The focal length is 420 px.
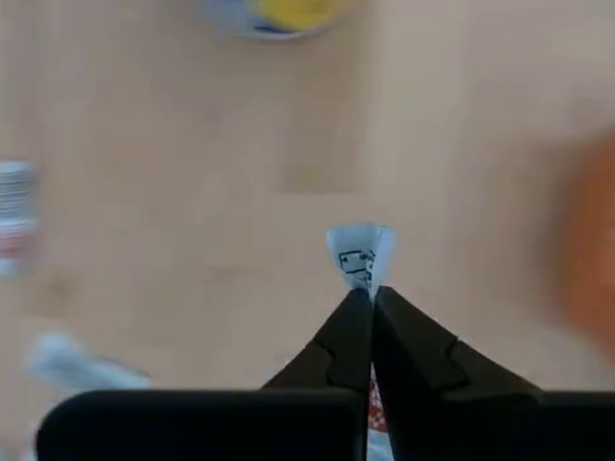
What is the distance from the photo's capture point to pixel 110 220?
0.757 feet

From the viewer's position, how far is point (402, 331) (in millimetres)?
77

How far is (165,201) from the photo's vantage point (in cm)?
22.9

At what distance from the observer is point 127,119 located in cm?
22.7

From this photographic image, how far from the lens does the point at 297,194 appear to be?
0.745 ft

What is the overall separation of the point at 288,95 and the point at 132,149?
89mm

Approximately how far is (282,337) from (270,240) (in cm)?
5.5

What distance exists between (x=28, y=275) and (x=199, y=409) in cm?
24.6

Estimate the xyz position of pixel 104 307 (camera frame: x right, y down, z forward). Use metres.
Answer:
(-0.112, 0.043, 0.233)

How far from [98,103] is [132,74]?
2.4cm

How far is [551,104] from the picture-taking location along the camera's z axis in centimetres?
22.0

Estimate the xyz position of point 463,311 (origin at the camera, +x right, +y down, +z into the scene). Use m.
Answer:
(0.087, 0.046, 0.228)

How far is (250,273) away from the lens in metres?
0.230

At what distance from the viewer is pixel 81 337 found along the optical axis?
0.770 feet

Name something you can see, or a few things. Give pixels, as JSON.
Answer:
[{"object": "small white packet", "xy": [359, 260]}]
